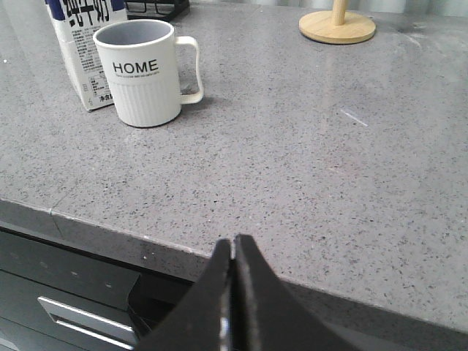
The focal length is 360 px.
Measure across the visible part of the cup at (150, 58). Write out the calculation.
Actual span ≈ 11.3 cm
Endpoints: (138, 20), (171, 119)
Span in the image = √((171 − 138)² + (119 − 20)²) = 104 px
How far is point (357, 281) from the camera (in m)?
0.250
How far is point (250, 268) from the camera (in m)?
0.092
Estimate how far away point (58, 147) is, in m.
0.386
